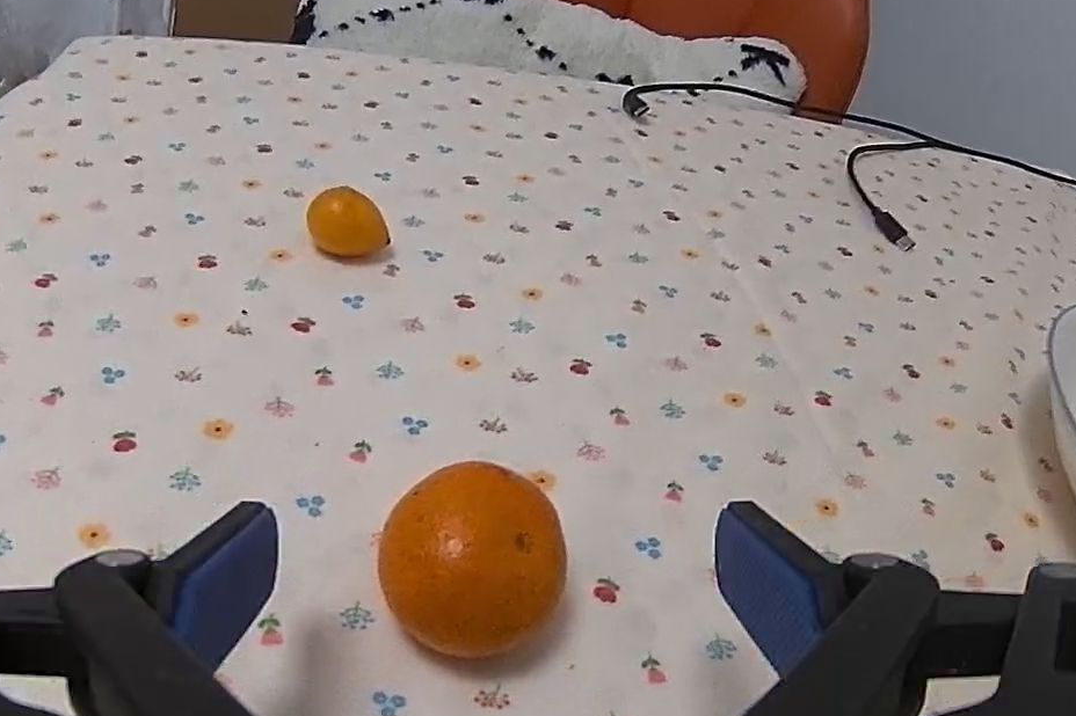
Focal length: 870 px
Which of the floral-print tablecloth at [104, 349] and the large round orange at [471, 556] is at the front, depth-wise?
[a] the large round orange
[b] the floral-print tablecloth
[a]
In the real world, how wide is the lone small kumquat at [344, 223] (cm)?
2.8 cm.
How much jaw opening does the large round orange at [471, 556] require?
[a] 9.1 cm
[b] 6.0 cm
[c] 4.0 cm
[c]
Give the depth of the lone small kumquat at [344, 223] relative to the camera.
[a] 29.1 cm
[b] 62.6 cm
[a]
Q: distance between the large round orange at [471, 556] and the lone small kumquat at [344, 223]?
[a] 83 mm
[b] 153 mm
[b]
